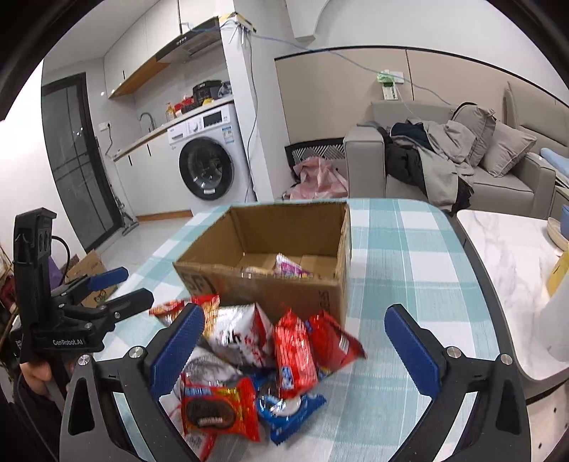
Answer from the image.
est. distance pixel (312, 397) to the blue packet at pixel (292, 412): 2.6 centimeters.
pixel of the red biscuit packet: (219, 412)
